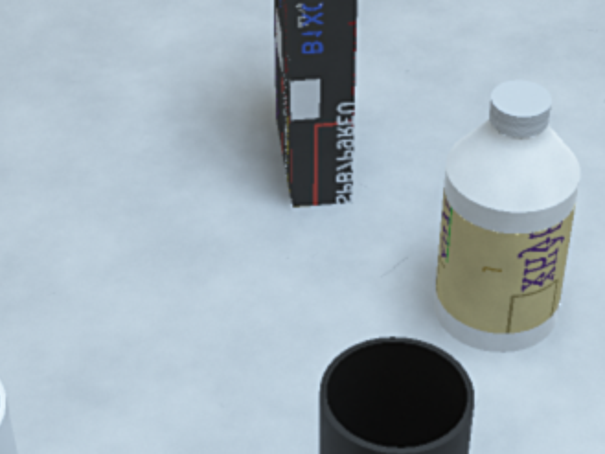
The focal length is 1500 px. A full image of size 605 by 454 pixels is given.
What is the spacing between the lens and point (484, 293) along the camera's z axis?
2.629 ft

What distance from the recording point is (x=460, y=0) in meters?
1.083

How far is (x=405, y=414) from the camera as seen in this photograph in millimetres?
716

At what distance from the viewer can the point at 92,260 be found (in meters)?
0.885

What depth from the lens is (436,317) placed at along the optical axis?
849 millimetres

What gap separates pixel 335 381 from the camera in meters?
0.680

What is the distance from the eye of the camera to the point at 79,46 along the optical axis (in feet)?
3.426

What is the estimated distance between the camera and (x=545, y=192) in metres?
0.761

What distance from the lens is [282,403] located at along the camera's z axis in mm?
802
